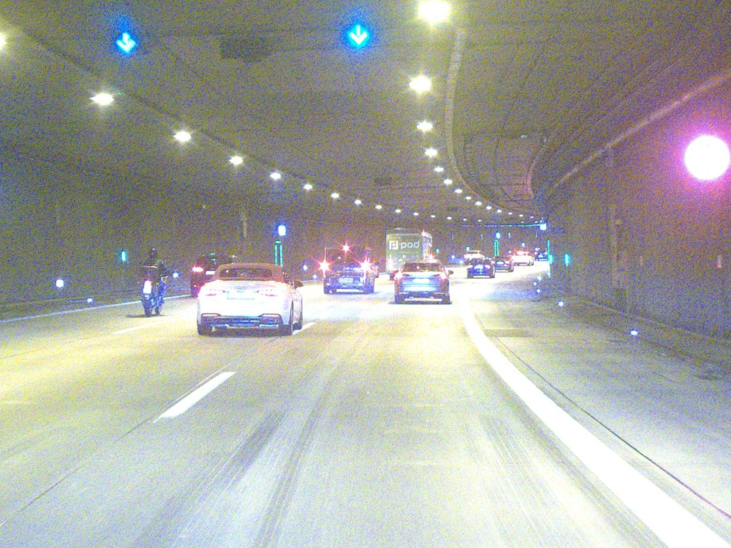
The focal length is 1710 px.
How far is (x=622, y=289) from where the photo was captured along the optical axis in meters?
45.1

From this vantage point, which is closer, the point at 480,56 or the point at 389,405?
the point at 389,405

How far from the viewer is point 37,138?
1810 inches

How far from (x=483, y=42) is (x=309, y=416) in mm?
14351

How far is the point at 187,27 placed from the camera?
2635 centimetres

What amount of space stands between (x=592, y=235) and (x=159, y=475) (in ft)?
147

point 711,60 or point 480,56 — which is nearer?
point 711,60

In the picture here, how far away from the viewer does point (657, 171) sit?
120 feet

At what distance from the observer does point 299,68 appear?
32411 millimetres

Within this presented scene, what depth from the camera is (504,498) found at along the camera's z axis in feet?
35.2

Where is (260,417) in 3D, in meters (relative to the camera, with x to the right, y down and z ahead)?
(-0.97, 1.32, 15.88)

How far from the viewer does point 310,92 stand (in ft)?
123

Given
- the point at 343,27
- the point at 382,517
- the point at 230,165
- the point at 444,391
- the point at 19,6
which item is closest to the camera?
the point at 382,517

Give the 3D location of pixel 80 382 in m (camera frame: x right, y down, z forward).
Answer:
(-3.31, 1.25, 19.83)

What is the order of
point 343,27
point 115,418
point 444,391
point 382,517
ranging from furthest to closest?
1. point 343,27
2. point 444,391
3. point 115,418
4. point 382,517

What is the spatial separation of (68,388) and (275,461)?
6815mm

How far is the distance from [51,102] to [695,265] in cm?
1480

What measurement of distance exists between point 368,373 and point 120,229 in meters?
38.3

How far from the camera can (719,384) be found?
2064cm

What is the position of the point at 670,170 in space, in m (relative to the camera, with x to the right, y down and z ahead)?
(6.19, -2.09, 34.63)

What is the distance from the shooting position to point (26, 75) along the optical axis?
3245 cm

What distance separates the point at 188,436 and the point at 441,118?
31324 millimetres

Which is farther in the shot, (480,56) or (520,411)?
(480,56)
